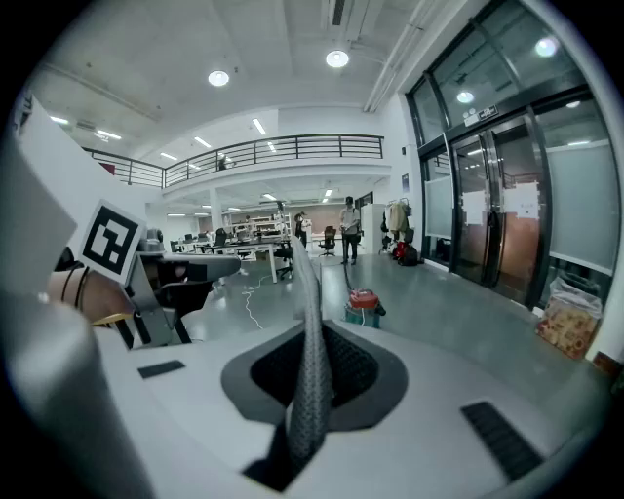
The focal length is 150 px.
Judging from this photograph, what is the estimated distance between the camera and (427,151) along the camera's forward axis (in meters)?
2.501

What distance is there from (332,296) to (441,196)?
305.2 cm

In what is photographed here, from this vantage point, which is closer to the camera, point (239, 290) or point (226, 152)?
point (239, 290)

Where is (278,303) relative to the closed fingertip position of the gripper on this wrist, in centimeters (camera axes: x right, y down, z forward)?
(-52.8, 71.5, 181.0)

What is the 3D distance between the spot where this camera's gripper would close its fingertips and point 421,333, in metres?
1.615

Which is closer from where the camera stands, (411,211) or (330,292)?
(330,292)

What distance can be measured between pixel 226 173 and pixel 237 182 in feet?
1.453

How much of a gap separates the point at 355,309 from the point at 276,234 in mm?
3791

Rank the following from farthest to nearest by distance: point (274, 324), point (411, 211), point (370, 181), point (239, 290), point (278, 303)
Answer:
point (370, 181), point (411, 211), point (239, 290), point (278, 303), point (274, 324)

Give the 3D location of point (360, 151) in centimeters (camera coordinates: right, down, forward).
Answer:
(133.6, -300.3, 400.8)

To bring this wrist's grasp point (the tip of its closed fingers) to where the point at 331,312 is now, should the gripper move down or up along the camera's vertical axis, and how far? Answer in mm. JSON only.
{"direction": "down", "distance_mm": 720}

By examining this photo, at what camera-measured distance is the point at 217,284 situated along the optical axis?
260.8 cm

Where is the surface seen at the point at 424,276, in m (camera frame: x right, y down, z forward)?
(2.029, 0.538, 2.402)

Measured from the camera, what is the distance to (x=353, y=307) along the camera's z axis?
1.149m

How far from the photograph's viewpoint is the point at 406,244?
3202mm

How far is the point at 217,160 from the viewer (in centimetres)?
391.1

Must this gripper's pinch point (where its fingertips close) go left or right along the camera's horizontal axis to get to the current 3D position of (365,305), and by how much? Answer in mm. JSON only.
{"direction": "right", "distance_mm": 385}

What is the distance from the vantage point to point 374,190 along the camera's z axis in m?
5.372

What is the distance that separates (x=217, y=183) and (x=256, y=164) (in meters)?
1.428

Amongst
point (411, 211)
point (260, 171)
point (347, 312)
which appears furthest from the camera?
point (260, 171)

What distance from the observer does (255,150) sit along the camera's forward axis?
12.894ft

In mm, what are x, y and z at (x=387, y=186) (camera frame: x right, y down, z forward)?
(2281, -1994, 4318)

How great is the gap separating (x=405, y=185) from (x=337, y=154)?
2.190m

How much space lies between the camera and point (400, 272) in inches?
108.16

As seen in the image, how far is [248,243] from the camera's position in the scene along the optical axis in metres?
2.648

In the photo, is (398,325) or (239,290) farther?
(239,290)

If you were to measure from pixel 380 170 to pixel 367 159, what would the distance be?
0.529m
